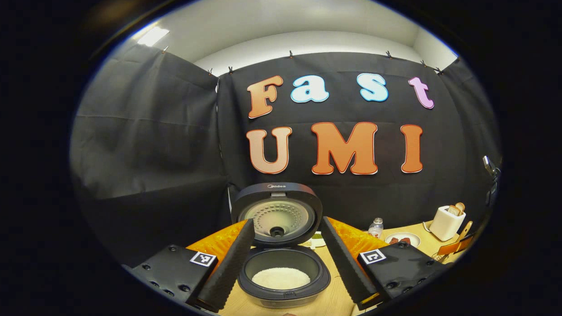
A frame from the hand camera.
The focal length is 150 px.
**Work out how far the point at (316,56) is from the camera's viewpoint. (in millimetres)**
about 758 millimetres

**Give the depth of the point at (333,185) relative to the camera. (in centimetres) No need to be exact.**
about 72 centimetres

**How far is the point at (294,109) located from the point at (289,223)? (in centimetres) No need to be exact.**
about 70 centimetres

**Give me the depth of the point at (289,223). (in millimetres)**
about 356 millimetres

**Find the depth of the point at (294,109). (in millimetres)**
about 811 millimetres

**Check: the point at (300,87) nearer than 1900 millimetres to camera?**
yes

